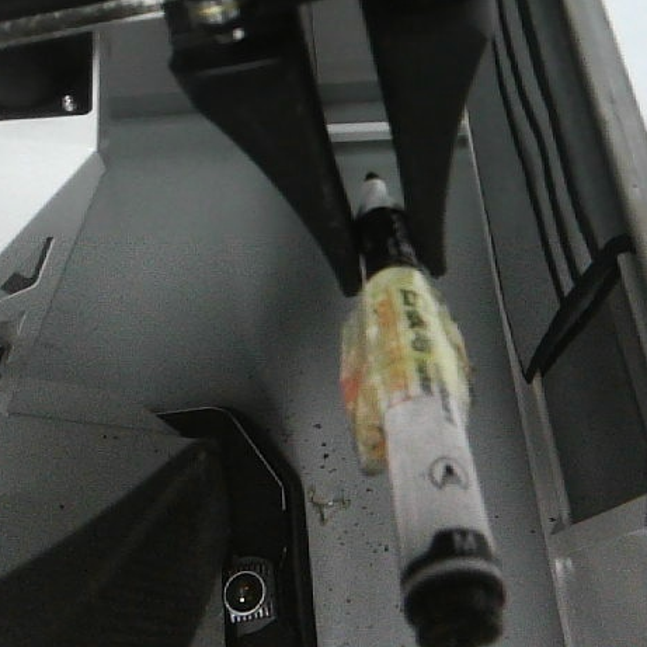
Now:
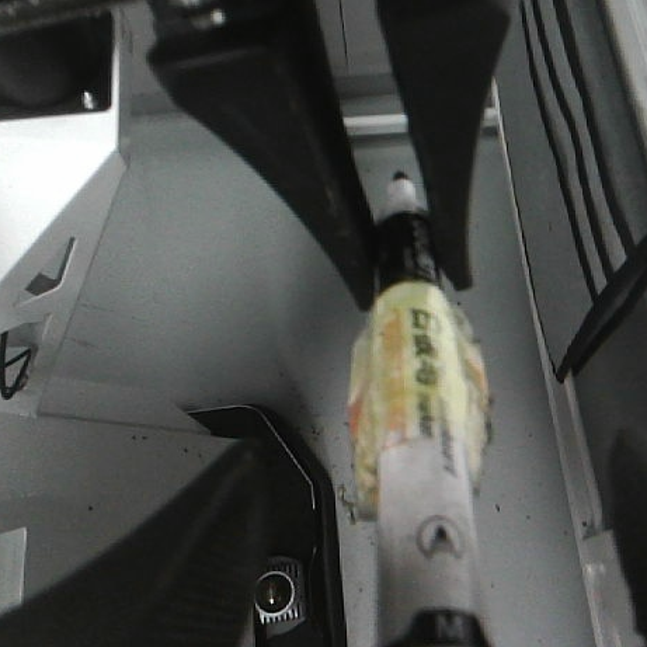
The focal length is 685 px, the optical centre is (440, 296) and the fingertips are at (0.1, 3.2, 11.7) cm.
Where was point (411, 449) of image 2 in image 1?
[415, 405]
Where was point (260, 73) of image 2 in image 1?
[272, 81]
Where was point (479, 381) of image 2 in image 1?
[461, 352]
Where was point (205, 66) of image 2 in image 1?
[225, 72]
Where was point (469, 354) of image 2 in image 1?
[451, 329]
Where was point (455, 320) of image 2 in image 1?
[437, 300]
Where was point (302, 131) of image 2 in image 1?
[303, 130]
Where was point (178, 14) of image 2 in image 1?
[204, 30]
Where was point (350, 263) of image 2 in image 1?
[339, 251]
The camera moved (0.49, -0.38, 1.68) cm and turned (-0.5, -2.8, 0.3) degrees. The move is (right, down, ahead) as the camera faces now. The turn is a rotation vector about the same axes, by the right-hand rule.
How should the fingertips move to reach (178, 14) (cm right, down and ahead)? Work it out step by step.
In image 1: (204, 30)
Lens distortion: small
Without the rotation = (204, 30) rotated by (0.5, 2.8, -0.3) degrees = (239, 28)
Shift in x = 239 − 178 = 61 px
Pixels from centre = 239 − 440 = -201 px
Depth = (focal length × move right − pixels from centre × move ahead) ÷ shift = (685 × 0.49 − (-201) × 1.68) ÷ 61 = (335.65 − (-337.68)) ÷ 61 = 673.33 ÷ 61 = 11.0 cm
Right of the camera = (x − centre x) × depth ÷ focal length = (178 − 440) × 11.0 ÷ 685 = -4.2 cm
Down from the camera = (y − centre y) × depth ÷ focal length = (14 − 296) × 11.0 ÷ 685 = -4.5 cm
Offset = (right, down, depth) − fingertips = (-4.2, -4.5, 11.0) − (0.1, 3.2, 11.7) = (-4.3, -7.7, -0.7) cm
Would closing now pinch that exact spot? no
